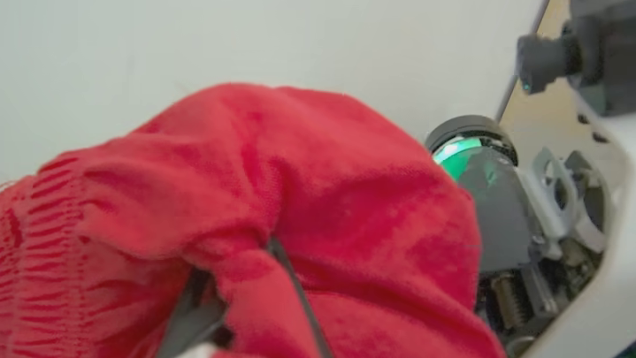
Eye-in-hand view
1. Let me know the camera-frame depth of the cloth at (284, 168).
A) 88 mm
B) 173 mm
A
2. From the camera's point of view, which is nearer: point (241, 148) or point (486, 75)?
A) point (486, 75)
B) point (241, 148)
B
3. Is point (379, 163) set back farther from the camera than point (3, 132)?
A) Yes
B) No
B
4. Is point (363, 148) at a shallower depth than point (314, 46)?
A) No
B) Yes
B
